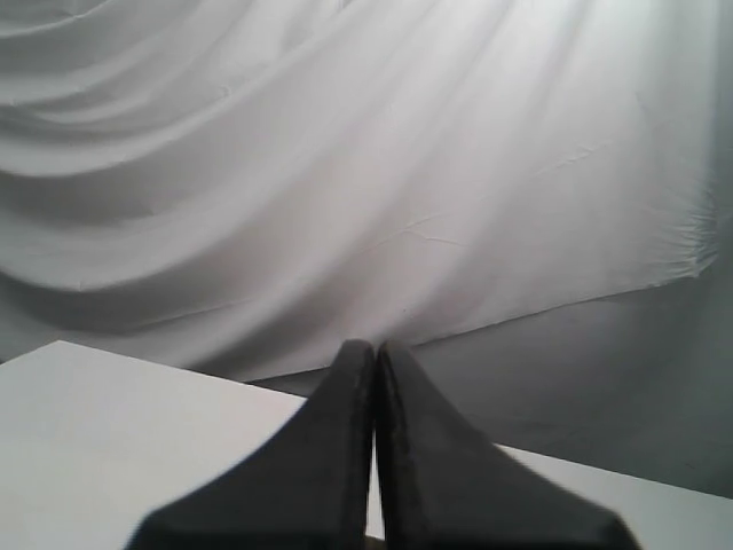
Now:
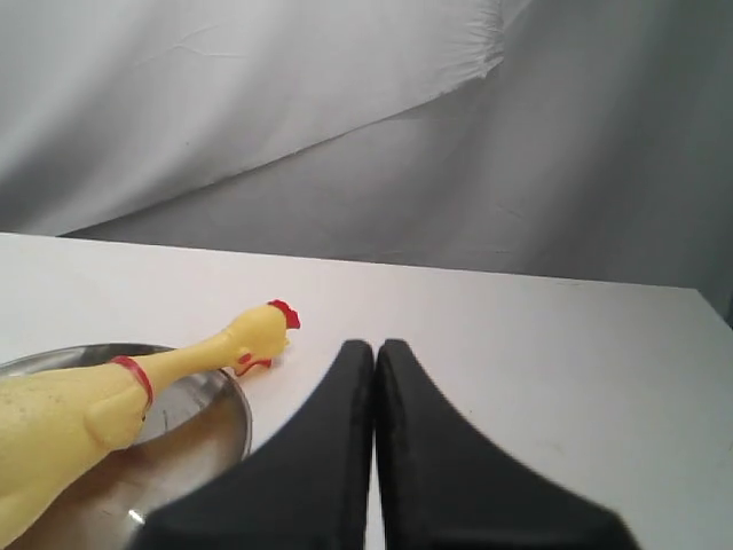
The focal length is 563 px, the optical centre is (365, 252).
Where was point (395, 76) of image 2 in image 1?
[601, 264]
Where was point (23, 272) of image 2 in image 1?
hidden
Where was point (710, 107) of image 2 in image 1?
out of view
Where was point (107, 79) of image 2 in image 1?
[346, 255]
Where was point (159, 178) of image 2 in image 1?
[378, 334]
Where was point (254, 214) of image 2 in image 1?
[456, 373]
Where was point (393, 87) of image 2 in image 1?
[598, 274]
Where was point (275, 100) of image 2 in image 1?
[483, 278]
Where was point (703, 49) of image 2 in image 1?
out of view
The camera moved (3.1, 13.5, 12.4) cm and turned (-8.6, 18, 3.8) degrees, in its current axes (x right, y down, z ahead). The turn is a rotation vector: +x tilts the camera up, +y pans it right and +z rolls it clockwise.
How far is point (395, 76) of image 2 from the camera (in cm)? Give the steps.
In image 1: (601, 264)
Lens distortion: small
With the camera's turn undone = (601, 264) rotated by (8.6, -18, -3.8) degrees = (410, 172)
Parallax in y = 172 - 76 = 96 px
Pixels from centre = 172 - 252 = -80 px
Depth = (focal length * move down - pixels from centre * move ahead) / parallax = (563 * 13.5 - (-80) * 12.4) / 96 = (7600.5 - (-992)) / 96 = 8592.5 / 96 = 89.5 cm
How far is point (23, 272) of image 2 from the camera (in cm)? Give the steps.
In image 1: hidden, so can't triangulate
Estimated depth ≈ 66.6 cm
